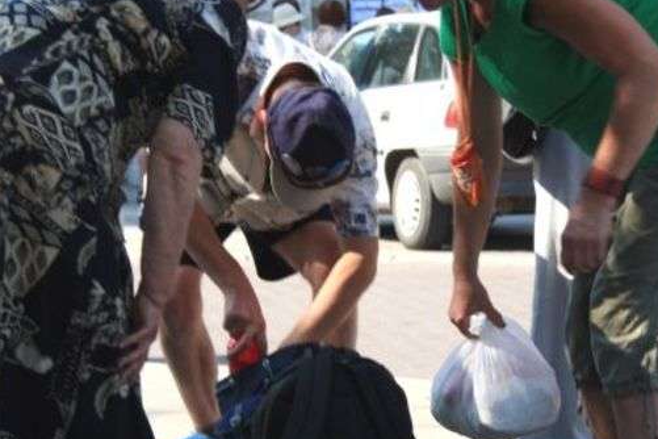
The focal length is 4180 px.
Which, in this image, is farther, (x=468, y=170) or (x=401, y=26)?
(x=401, y=26)

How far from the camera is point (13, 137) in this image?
850 cm

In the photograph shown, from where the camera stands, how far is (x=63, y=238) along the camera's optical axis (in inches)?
335

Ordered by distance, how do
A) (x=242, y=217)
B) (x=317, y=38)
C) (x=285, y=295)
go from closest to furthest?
(x=242, y=217) < (x=285, y=295) < (x=317, y=38)

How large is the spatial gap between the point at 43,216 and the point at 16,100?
241 mm

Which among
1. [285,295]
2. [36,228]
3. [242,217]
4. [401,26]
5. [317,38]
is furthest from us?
[317,38]

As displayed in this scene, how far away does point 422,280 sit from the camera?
23.8 metres

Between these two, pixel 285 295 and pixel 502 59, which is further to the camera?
pixel 285 295

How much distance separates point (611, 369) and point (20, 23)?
1514mm

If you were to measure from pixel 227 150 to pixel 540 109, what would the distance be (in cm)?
172

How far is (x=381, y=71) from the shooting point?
29.1 meters

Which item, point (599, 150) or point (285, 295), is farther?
point (285, 295)

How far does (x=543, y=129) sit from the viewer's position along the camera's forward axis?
11.3 meters

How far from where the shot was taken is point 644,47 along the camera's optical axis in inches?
336

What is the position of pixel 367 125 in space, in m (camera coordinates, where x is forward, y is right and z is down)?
(11.09, 0.10, -0.25)

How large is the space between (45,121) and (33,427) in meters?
0.63

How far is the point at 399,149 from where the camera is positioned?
92.1 feet

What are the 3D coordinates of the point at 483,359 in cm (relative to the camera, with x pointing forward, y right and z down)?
(973, 36, 33)

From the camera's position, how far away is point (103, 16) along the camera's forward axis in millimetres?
8645

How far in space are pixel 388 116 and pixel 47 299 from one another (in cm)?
1987

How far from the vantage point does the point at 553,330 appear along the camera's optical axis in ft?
37.1

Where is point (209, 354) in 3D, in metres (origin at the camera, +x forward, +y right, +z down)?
(11.56, -0.33, 0.37)

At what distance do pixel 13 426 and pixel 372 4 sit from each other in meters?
37.7
